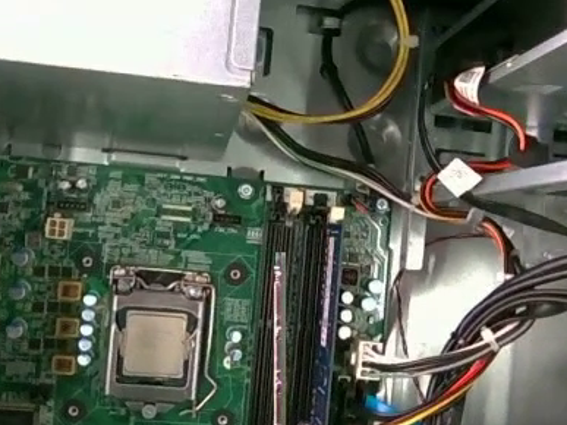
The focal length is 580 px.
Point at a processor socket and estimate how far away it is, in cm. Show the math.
Pixel: (160, 307)
Opposite edges: (157, 403), (163, 270)
Size in the image = sqrt((163 - 157)**2 + (403 - 270)**2) = 133 px
True size ~ 6.7 cm
Distance from the camera = focal length * true size / size in the image = 580 * 6.7 / 133 = 29.2 cm
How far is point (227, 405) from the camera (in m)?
0.300
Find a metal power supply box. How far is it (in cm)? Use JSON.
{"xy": [69, 12], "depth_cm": 15.6}
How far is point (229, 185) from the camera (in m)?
0.302
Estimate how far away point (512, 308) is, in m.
0.258
